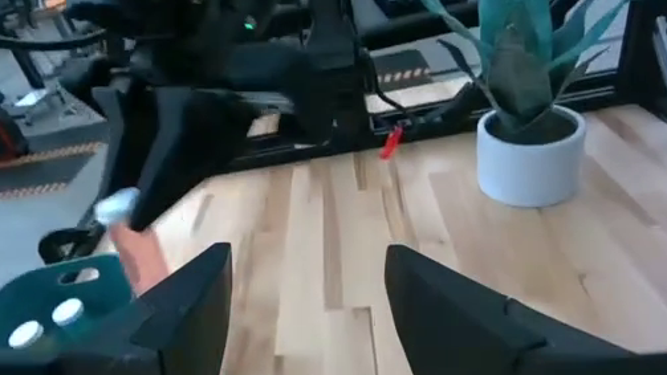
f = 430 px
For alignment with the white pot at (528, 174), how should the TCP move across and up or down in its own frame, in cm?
24.2 cm right, 7.7 cm down

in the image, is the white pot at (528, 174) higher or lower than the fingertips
Higher

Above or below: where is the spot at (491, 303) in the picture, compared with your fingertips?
Below

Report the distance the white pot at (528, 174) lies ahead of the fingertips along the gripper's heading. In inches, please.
Around 12.0 in

